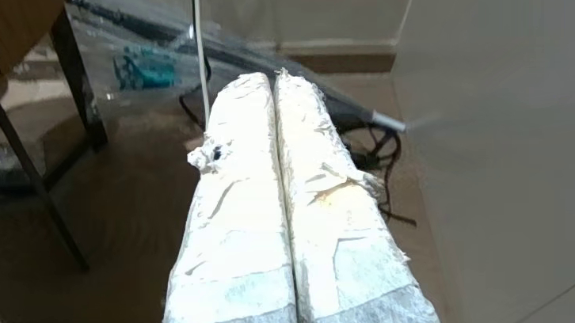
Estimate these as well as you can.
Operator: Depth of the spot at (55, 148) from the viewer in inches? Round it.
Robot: 34 in
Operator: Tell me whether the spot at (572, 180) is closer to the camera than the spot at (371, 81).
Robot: yes
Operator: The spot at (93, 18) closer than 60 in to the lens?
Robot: yes
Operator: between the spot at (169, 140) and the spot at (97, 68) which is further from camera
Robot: the spot at (169, 140)
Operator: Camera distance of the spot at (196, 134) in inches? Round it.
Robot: 36 in
